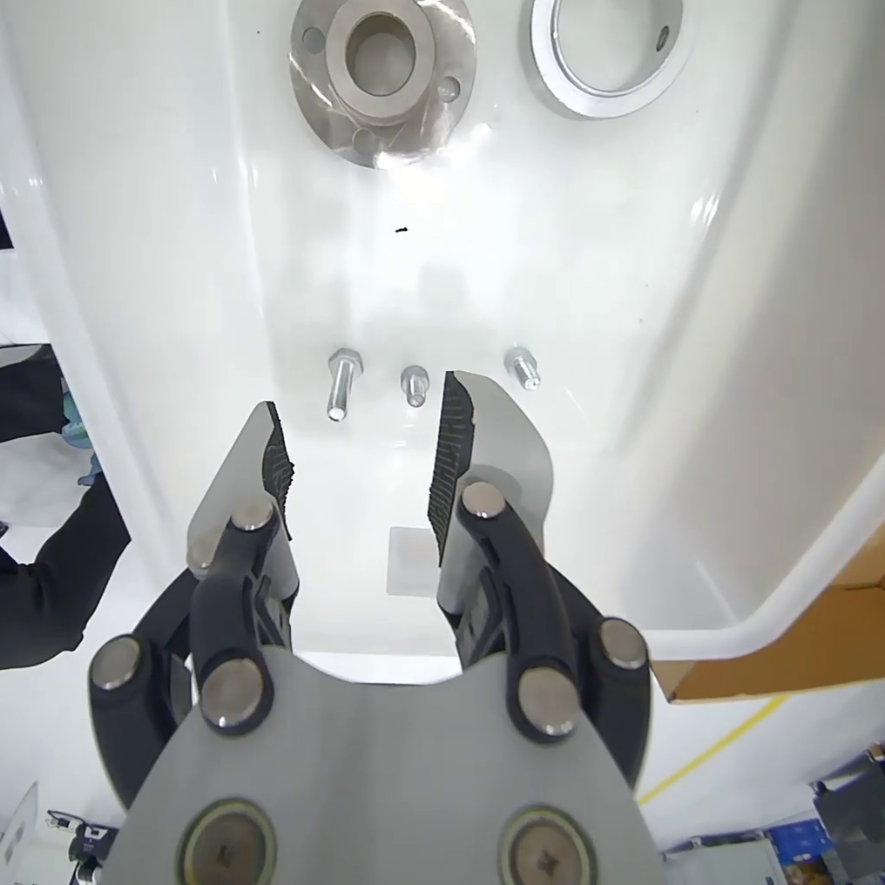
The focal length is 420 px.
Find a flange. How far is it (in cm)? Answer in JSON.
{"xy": [383, 60], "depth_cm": 11.2}
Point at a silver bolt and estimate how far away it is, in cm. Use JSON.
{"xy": [344, 367], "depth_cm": 17.9}
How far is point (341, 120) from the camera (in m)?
0.128
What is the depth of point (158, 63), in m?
0.128
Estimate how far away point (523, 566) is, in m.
0.076
